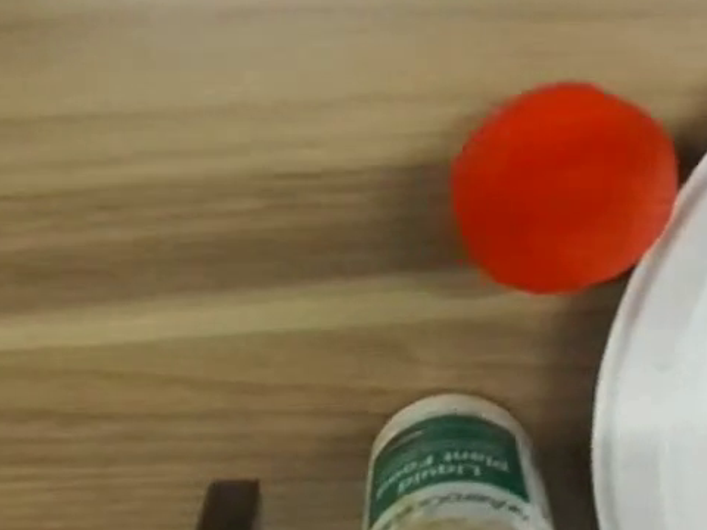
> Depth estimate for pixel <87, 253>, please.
26.1 cm
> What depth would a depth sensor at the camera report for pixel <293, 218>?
25.7 cm
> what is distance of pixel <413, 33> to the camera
24.5 cm
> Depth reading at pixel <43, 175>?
25.7 cm
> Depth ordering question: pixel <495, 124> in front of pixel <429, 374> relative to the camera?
yes
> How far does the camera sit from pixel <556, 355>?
26.2 cm
